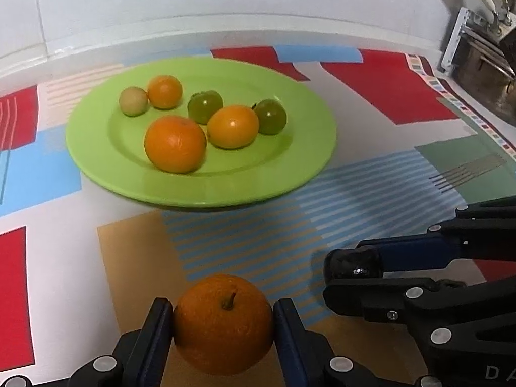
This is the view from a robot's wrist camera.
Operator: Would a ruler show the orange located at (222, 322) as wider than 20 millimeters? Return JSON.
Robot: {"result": true}
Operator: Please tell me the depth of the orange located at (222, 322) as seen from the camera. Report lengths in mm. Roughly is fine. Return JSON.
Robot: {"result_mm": 102}
